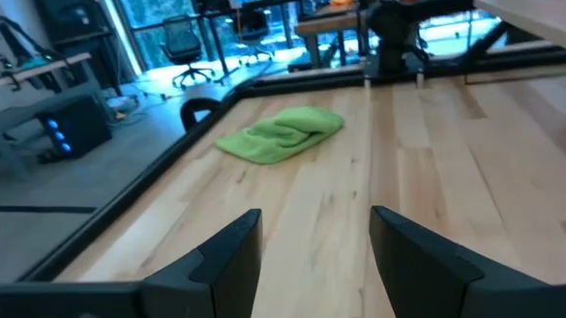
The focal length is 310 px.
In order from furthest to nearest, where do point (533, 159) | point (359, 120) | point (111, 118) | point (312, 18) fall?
point (111, 118)
point (312, 18)
point (359, 120)
point (533, 159)

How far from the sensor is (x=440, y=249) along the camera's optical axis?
0.235 ft

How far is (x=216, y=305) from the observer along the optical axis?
0.059 metres

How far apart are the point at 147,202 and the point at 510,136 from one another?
1.632 ft

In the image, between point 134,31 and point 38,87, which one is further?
point 134,31

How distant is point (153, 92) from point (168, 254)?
194.83 inches

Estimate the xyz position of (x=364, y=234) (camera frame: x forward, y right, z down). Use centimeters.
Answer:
(30.6, 8.0, 7.4)

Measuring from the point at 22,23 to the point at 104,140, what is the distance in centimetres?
172.7

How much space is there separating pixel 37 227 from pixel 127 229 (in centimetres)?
225.1

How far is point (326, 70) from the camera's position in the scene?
2.682 feet

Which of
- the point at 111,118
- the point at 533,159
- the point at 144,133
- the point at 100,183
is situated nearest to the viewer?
the point at 533,159

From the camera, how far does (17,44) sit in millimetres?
3122

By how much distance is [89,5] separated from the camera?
3.847 m

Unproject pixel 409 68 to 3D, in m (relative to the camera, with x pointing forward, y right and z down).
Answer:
(0.666, 0.269, -0.193)

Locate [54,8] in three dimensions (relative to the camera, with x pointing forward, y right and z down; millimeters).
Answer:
(3569, -2580, -1704)

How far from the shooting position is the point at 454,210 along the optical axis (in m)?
0.309

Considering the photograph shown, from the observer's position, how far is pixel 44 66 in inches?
116.29

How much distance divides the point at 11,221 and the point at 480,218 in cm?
290.0

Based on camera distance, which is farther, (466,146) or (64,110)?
(64,110)

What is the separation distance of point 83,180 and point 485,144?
2.925 meters

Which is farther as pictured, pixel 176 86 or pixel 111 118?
pixel 176 86

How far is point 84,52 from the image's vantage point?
357.0 centimetres

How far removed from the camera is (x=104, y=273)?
12.99 inches
